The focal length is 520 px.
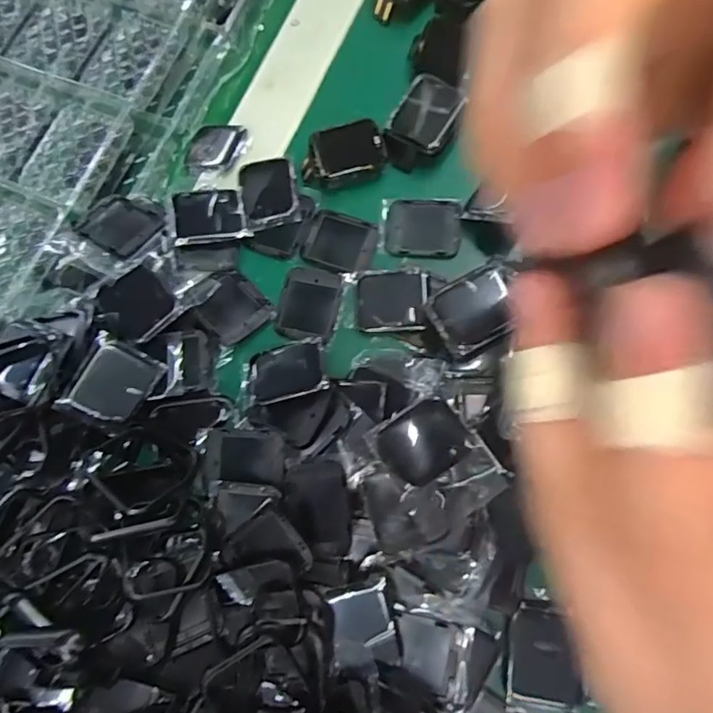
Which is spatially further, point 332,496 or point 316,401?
point 316,401

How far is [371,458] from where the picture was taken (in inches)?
9.34

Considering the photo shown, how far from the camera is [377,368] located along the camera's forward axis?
0.858 feet

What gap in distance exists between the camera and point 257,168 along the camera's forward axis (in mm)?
300

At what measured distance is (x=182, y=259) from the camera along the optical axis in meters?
0.276

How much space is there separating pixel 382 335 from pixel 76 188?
7.66 inches

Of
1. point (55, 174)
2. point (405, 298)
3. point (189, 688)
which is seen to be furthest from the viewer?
point (55, 174)

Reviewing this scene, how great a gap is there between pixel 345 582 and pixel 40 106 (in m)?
0.324

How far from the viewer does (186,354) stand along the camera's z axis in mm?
268

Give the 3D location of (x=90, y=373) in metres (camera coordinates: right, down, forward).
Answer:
(-0.126, 0.008, 0.245)

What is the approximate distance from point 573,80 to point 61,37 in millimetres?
363

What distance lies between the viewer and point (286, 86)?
31.9 centimetres

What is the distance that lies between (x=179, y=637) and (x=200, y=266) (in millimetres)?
179

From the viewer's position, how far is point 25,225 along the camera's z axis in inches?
11.57

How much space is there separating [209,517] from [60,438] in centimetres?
8.1

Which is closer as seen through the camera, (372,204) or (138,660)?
(138,660)

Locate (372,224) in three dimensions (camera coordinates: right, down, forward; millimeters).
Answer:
(9, -73, 287)

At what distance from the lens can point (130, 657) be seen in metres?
0.222

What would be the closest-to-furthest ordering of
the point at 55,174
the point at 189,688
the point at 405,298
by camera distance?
the point at 189,688
the point at 405,298
the point at 55,174

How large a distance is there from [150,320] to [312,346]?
0.270ft

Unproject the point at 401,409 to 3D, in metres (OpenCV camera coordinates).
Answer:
(0.022, 0.025, 0.246)

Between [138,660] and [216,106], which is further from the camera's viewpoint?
[216,106]

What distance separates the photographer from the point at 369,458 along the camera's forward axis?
0.237 metres
